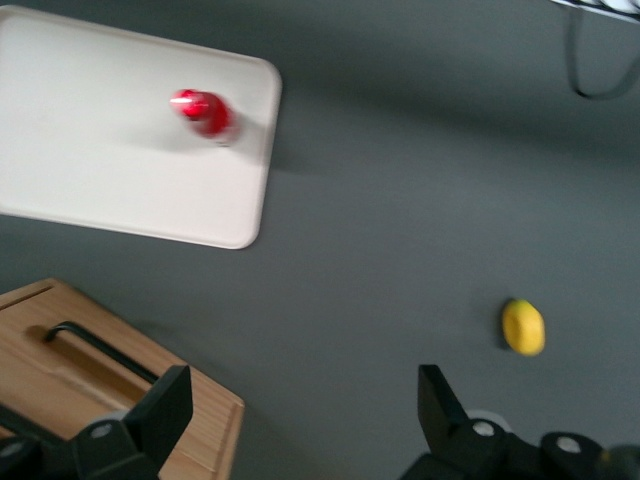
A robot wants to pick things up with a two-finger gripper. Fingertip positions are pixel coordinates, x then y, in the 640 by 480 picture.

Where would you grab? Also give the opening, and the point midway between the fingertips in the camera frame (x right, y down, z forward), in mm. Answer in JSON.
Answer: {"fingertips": [[167, 114], [234, 108]], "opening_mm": 75, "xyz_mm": [-137, -143, 426]}

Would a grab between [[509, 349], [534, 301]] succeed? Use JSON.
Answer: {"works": true}

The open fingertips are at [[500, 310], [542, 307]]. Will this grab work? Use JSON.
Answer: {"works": true}

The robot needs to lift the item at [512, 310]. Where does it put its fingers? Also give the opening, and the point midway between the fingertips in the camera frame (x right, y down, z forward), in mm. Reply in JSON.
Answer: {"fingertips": [[498, 335], [544, 319]], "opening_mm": 79, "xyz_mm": [309, 137, 602]}

